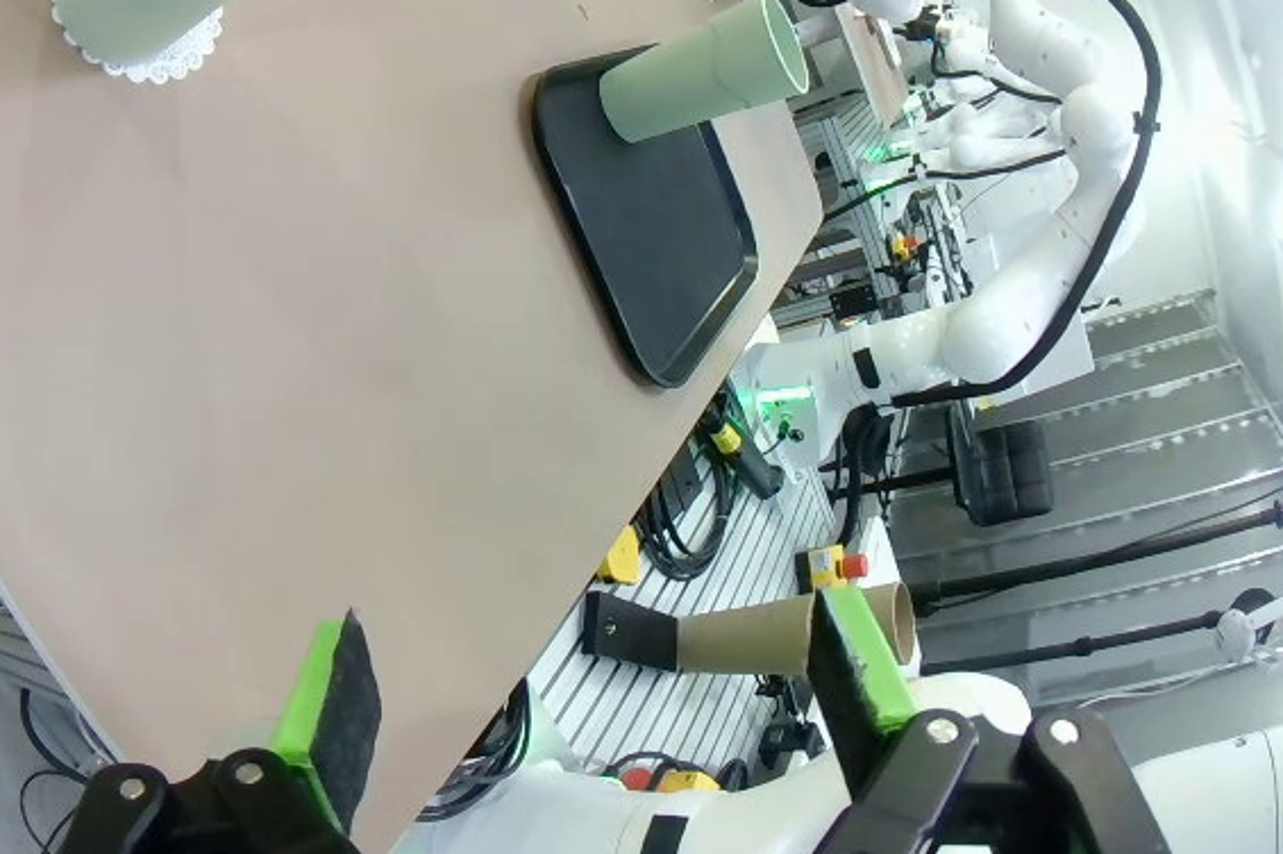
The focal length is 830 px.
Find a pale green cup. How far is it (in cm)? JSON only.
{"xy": [739, 62], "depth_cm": 58.2}
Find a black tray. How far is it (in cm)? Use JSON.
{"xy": [657, 214], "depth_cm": 70.7}
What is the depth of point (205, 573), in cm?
29.2
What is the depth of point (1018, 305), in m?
0.961
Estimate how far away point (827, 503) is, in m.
1.372
